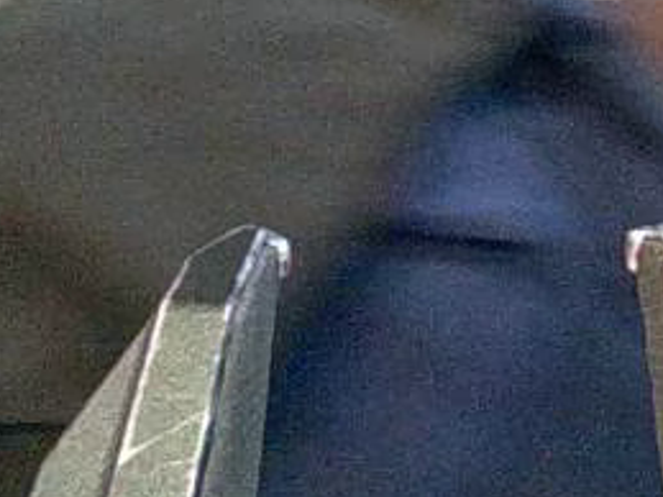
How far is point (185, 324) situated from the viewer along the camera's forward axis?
3.43 inches

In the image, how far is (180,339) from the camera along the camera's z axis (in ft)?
0.28

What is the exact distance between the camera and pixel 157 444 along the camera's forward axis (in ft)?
0.25

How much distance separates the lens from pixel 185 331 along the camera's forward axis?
8.6 cm
